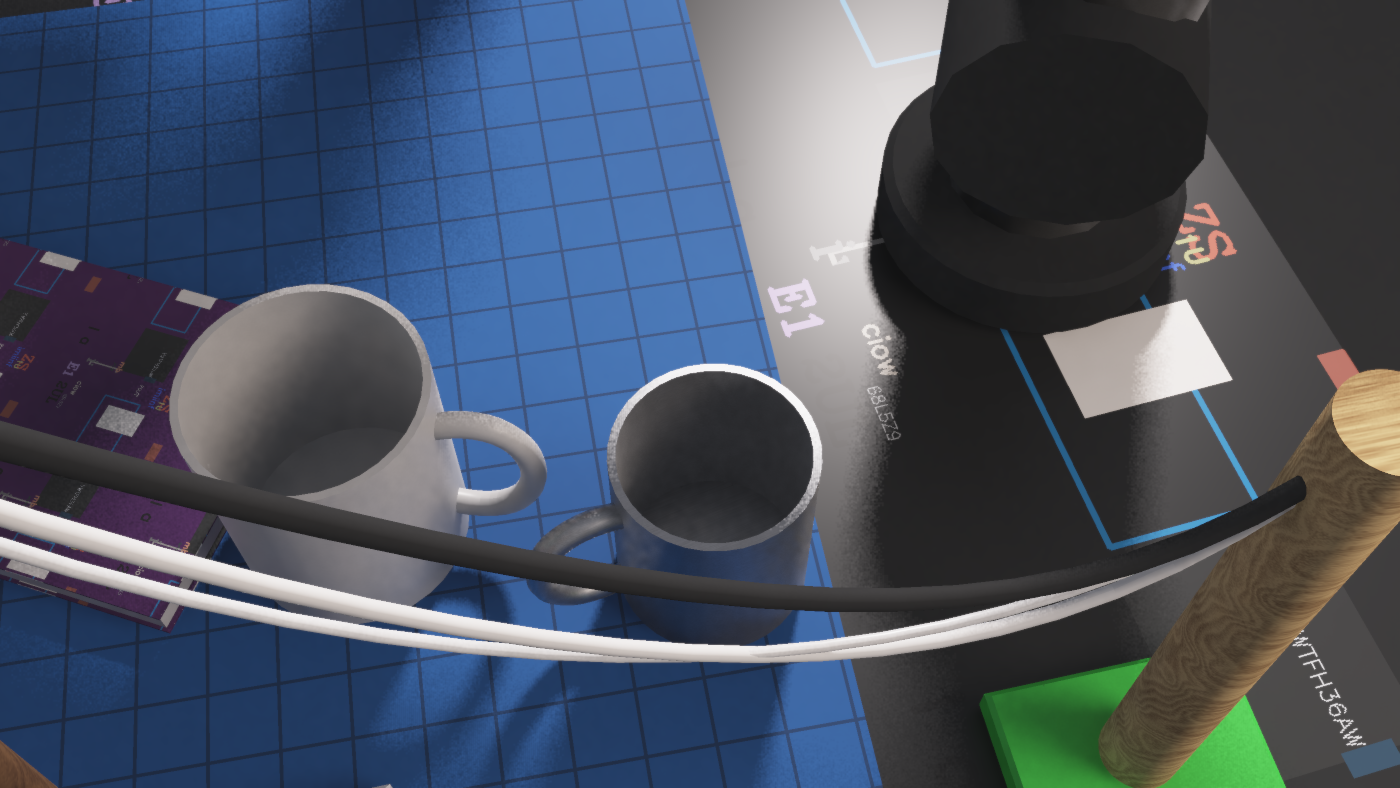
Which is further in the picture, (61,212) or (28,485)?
(61,212)

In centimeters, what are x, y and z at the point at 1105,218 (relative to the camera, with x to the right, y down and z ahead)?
(16.2, -7.0, 58.6)

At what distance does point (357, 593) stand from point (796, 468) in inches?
6.73

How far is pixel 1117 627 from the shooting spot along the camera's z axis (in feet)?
1.874

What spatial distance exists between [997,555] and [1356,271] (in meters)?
1.397

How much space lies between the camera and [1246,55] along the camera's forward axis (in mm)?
1980

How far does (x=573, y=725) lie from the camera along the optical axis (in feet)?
1.801

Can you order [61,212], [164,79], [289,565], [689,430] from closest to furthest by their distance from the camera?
[289,565] < [689,430] < [61,212] < [164,79]

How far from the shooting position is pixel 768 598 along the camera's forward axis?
0.334 meters

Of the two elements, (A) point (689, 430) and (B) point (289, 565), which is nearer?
(B) point (289, 565)

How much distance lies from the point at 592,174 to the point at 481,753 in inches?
11.07

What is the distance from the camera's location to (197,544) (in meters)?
0.573

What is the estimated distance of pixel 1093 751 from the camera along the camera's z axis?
0.529m

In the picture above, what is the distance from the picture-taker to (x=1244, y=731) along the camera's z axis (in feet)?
1.748

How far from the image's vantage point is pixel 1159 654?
46.1cm

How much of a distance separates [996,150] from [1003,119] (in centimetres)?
1.7

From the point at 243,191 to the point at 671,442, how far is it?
0.261 m

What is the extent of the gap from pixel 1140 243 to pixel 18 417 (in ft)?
1.561

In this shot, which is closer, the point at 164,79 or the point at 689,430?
the point at 689,430

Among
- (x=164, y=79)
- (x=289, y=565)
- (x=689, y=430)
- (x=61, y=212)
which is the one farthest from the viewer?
(x=164, y=79)

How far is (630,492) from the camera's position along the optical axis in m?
0.564

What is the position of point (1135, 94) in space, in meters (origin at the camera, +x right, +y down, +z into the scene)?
(0.157, -0.108, 0.527)

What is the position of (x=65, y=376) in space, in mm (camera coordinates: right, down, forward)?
(-266, -7, 614)
